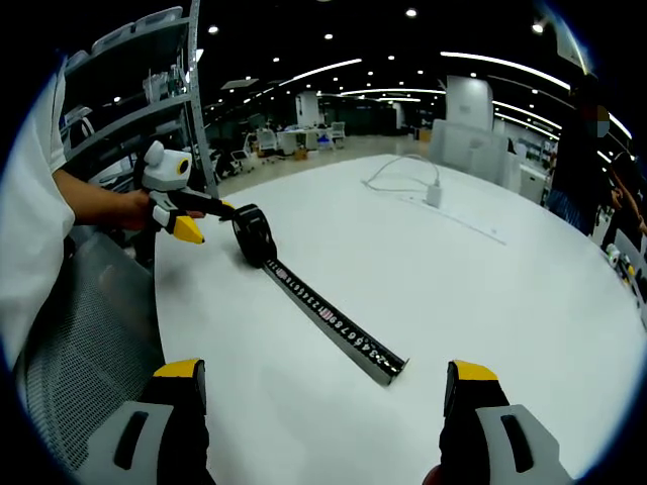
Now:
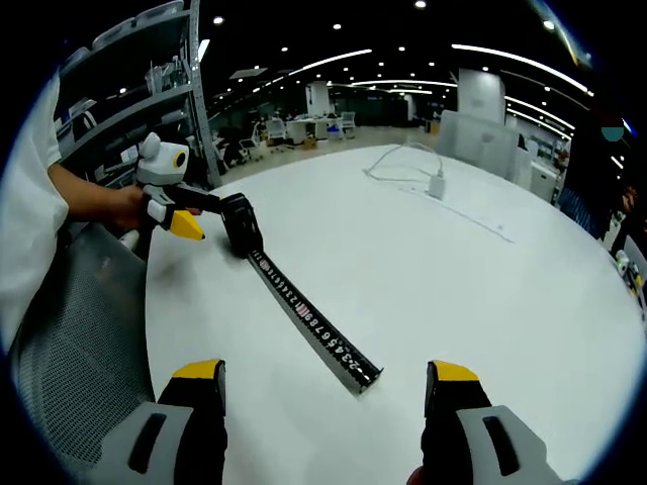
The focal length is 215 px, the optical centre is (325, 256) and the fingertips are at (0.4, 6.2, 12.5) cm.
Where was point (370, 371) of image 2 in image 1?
[396, 364]
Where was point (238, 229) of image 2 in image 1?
[250, 240]
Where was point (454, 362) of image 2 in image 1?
[473, 362]
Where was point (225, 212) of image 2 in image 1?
[239, 222]
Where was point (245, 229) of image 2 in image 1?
[260, 240]
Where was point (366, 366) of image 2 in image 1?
[392, 359]
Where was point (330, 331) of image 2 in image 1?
[355, 331]
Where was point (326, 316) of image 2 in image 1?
[349, 318]
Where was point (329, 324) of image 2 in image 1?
[353, 325]
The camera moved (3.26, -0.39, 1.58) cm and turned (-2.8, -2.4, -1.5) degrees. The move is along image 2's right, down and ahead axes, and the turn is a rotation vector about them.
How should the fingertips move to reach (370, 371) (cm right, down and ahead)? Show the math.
Same point in image 1: (396, 364)
Lens distortion: too large to triangulate
Depth by eye ≈ 15.8 cm
Right of the camera ≈ 3.7 cm
Down from the camera ≈ 9.6 cm
From the fingertips = (right, down, depth) - fingertips = (3.7, 9.6, 15.8) - (0.4, 6.2, 12.5) = (3.3, 3.4, 3.3) cm
Between the fingers? no
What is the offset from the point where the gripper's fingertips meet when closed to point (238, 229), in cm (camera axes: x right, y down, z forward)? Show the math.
Same point in image 1: (250, 240)
Lens distortion: too large to triangulate
Depth by eye ≈ 28.6 cm
Right of the camera ≈ -12.5 cm
Down from the camera ≈ -3.9 cm
From the fingertips = (right, down, depth) - fingertips = (-12.5, -3.9, 28.6) - (0.4, 6.2, 12.5) = (-12.9, -10.1, 16.1) cm
Between the fingers? no
